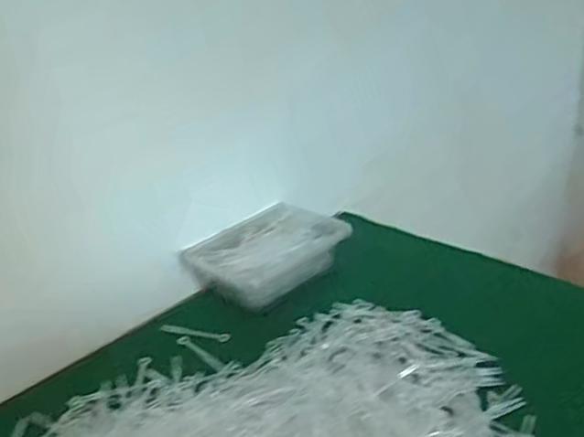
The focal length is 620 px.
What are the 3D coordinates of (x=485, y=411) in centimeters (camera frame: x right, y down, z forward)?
(16.3, 16.3, 51.8)

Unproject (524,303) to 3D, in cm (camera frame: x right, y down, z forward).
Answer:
(28.7, 10.5, 76.0)

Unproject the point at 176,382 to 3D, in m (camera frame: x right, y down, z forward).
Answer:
(-0.113, 0.160, 0.600)

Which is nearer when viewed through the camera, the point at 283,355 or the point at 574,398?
the point at 283,355

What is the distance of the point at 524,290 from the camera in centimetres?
75.3

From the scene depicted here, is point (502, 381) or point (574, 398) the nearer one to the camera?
point (502, 381)

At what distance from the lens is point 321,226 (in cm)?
78.6

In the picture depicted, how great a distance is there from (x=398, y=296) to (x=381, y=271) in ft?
0.147

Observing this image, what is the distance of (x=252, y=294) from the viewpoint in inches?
26.50

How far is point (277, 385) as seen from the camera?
1.773 ft

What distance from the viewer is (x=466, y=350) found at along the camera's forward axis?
1.970 feet

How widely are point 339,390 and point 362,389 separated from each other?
2.2 centimetres

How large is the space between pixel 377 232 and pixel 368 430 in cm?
43.4

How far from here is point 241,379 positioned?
1.866 feet

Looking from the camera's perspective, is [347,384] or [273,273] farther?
[273,273]

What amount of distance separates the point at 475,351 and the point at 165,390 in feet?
0.987

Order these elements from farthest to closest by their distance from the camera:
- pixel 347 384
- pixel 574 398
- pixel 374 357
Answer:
pixel 574 398
pixel 374 357
pixel 347 384

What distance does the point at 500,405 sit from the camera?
1.712 feet

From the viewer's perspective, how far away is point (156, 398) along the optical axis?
1.886 ft

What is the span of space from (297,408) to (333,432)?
3.8 centimetres

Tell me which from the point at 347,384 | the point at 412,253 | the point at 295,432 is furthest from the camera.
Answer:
the point at 412,253

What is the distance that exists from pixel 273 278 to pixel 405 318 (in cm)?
15.1

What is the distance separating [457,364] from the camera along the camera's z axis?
1.914 ft
